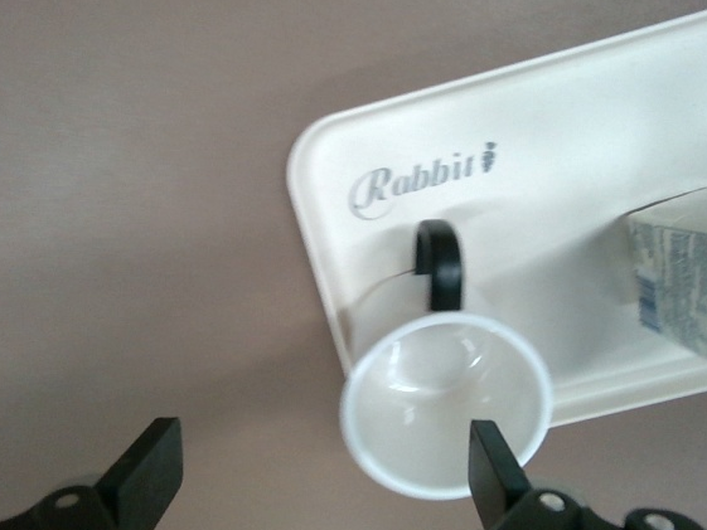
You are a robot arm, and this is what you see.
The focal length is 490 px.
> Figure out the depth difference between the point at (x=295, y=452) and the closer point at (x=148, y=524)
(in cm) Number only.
20.1
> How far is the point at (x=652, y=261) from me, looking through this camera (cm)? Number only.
26.3
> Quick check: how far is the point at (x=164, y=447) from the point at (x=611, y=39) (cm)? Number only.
28.3
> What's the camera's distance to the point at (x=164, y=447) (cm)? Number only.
13.9
